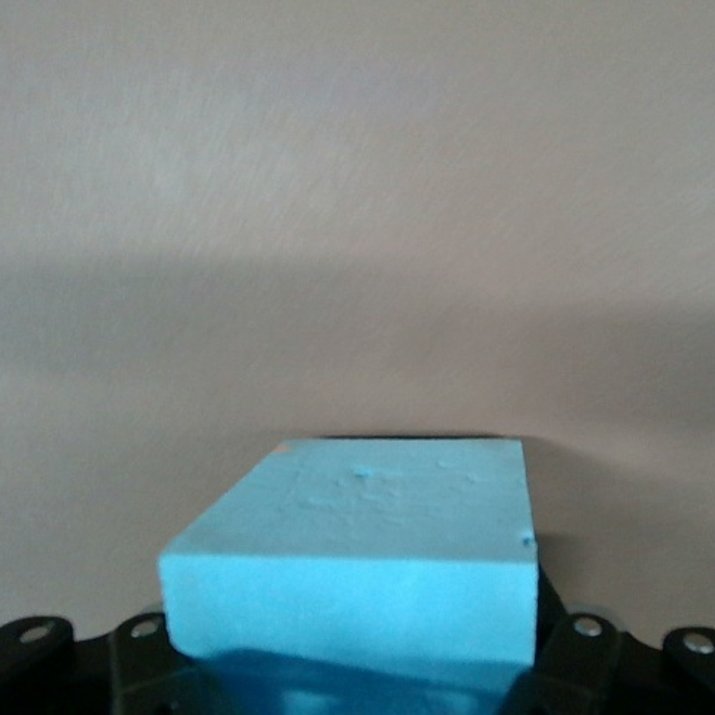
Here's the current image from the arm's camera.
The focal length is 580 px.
**Question:** need width of the light blue block
A rough figure will do. Tell me briefly.
**Answer:** The real width of the light blue block is roughly 0.06 m.

